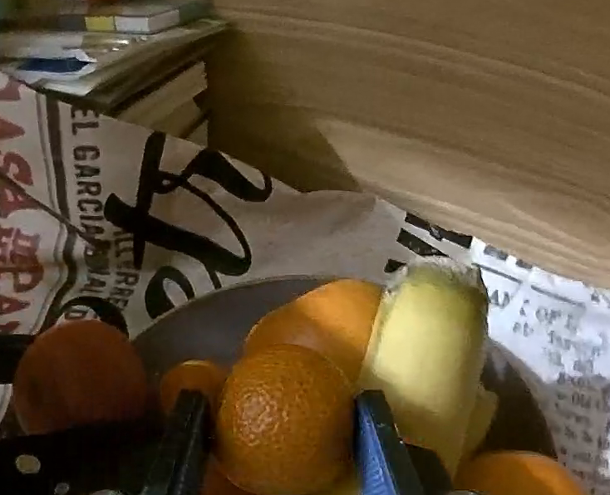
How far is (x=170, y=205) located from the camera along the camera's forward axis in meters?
0.251

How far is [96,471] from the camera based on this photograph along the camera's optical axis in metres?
0.125

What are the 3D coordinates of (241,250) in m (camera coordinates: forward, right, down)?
(0.282, -0.035, 0.001)

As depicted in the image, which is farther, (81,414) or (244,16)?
(244,16)

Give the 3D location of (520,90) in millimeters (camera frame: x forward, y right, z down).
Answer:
(222, 102, -76)

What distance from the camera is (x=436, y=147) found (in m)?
0.263

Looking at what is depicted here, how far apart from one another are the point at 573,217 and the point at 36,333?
0.287 meters

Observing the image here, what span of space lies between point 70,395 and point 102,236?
121mm

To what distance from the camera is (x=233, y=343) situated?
0.764 ft

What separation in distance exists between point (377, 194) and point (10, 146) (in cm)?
20.3

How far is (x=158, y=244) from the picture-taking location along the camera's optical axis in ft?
0.875

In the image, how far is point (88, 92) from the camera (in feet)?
0.669

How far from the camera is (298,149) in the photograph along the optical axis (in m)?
0.307

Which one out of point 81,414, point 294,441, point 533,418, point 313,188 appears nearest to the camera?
point 294,441

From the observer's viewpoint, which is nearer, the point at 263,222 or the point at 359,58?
the point at 359,58

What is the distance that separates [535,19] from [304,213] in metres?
0.153

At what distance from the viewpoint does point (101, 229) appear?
24.5cm
